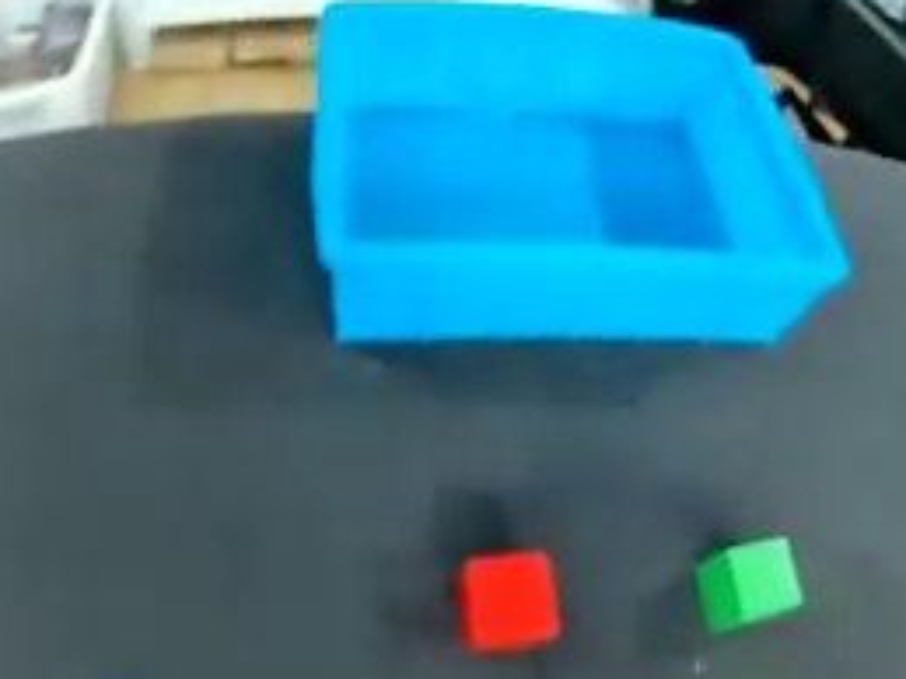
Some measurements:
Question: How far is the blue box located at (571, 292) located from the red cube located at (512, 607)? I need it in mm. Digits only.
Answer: 129

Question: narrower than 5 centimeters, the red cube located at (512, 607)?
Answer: Yep

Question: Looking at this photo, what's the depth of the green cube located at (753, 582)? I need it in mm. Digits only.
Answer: 267

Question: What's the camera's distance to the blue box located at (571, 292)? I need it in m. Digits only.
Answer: 0.292

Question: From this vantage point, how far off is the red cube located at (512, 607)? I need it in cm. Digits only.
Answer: 25.6

